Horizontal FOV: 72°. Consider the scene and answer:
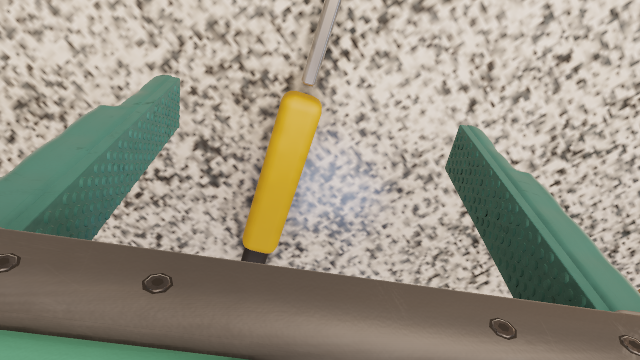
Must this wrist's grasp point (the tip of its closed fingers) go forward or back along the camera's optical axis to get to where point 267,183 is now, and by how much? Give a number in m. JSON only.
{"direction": "forward", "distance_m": 0.102}

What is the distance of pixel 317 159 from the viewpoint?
1.069ft

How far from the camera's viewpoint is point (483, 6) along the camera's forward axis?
275 mm

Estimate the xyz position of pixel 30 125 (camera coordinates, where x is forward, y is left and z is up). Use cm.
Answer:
(31.3, 20.6, 3.9)

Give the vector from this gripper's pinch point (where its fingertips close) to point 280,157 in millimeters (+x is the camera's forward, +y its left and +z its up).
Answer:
(92, 26, -10)

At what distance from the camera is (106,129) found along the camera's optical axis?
13.8 cm

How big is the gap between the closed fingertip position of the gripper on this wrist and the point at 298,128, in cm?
8.4

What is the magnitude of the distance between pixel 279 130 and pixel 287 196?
51 mm

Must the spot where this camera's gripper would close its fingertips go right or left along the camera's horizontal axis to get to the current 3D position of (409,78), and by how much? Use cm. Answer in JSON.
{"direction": "right", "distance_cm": 6.1}

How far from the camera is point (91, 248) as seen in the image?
2.98 inches

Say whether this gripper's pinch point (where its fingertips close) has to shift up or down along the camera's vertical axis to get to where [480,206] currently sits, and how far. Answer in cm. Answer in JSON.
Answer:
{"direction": "down", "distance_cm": 3.6}

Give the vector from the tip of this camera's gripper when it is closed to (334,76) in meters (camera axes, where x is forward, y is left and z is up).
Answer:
(0.089, -0.010, 0.044)

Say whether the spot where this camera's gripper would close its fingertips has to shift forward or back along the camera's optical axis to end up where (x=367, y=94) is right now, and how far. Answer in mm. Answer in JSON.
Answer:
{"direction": "forward", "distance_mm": 95}

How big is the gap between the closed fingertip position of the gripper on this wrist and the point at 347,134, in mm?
112

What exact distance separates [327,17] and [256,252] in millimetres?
185

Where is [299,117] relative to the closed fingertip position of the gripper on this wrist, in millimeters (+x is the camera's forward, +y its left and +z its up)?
(79, 13, 15)

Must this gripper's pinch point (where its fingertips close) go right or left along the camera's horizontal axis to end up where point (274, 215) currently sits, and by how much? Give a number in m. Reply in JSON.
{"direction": "left", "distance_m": 0.033}

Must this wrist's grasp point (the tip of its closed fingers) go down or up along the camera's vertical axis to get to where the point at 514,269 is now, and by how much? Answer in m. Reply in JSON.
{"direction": "down", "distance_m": 0.054}

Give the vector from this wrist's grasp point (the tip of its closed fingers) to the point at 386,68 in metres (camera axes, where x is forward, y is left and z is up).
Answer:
(0.087, -0.045, 0.049)

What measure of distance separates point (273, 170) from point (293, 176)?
0.57 inches
